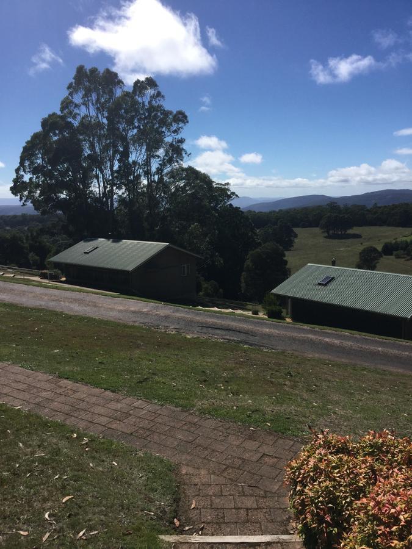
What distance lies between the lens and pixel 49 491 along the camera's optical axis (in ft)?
17.7

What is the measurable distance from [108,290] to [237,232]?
30.2 m

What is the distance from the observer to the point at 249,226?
61.4m

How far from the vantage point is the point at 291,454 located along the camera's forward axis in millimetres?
7043

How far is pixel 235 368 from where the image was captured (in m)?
12.2

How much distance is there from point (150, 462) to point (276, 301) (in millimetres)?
23671

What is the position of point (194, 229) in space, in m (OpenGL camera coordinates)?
(-1.33, 5.13, -50.66)

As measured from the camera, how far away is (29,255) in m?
52.1

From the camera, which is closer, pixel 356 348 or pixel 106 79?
pixel 356 348

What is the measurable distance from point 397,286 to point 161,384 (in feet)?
71.4

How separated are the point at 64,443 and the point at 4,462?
3.09 feet

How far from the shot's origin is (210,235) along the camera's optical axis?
53.7 metres

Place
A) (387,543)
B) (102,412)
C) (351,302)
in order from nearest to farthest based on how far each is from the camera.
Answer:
(387,543) → (102,412) → (351,302)

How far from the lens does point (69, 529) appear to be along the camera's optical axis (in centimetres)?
476

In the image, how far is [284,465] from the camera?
671cm

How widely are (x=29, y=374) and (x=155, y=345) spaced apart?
4877mm

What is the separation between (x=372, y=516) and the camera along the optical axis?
3.93m

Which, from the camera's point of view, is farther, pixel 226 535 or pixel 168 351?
pixel 168 351

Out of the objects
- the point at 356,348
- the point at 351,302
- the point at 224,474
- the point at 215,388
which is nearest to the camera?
the point at 224,474

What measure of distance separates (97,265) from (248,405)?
26954 mm

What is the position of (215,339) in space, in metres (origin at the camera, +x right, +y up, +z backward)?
(0.37, -2.48, -16.91)

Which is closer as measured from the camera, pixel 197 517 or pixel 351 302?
pixel 197 517

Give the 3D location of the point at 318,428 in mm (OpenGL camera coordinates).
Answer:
(2078, -2836, -8156)
